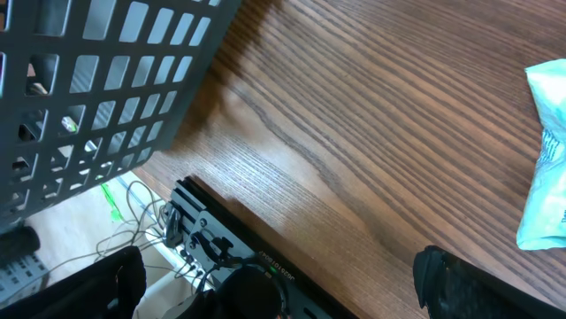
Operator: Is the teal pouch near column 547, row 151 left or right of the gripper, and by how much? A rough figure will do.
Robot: 18 cm to the right
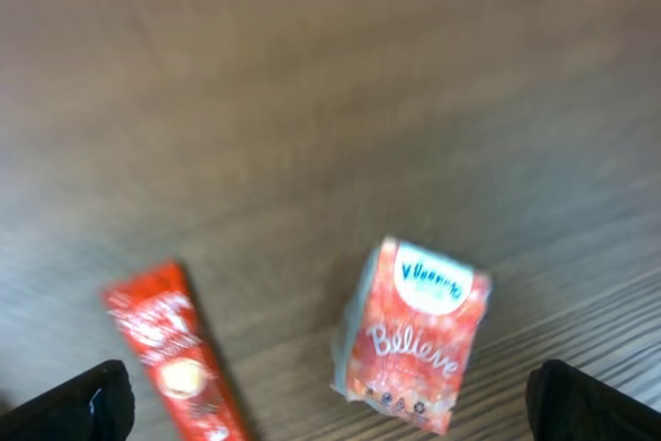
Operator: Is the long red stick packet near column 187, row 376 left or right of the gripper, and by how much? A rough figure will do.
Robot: 6 cm to the left
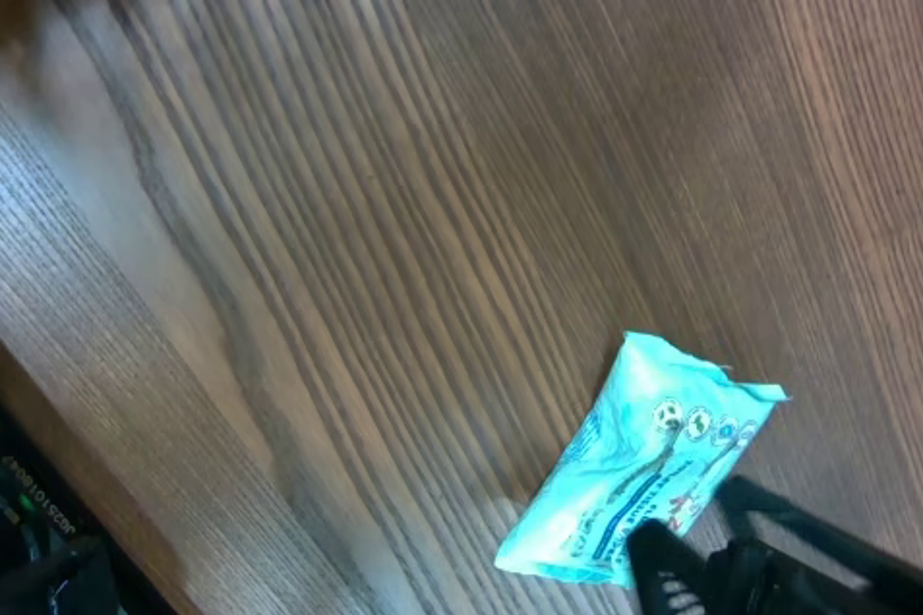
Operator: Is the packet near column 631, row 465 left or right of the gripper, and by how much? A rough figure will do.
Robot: 9 cm to the right
